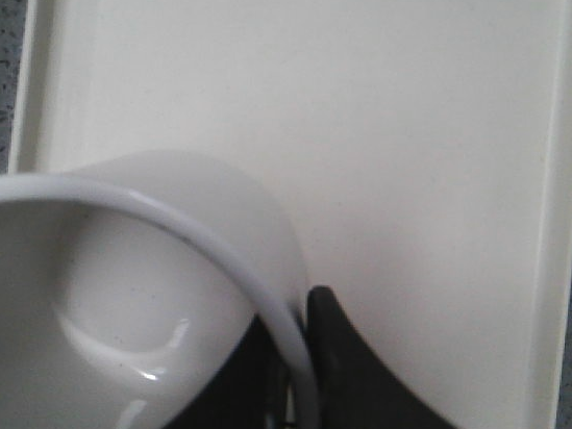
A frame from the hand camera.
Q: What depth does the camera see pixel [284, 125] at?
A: 203 millimeters
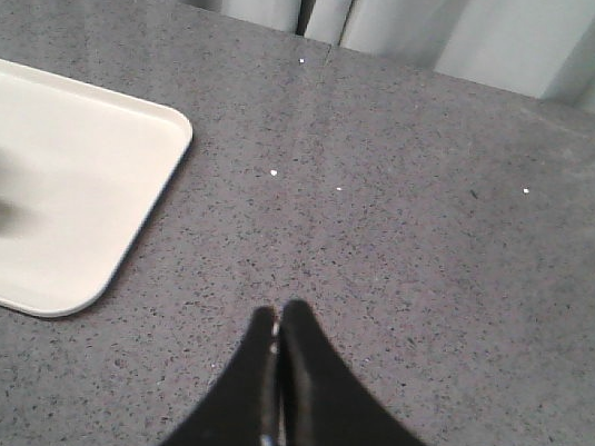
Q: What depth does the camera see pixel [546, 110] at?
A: 605 millimeters
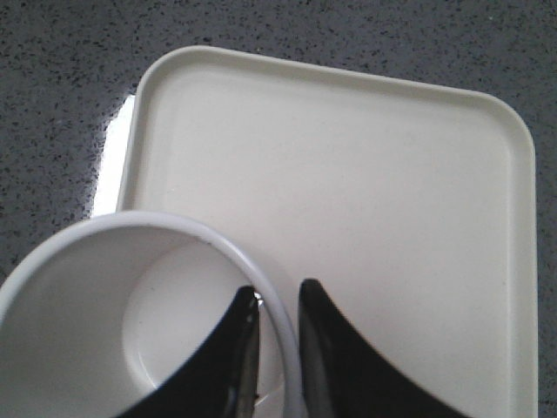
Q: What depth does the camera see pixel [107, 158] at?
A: 221 millimeters
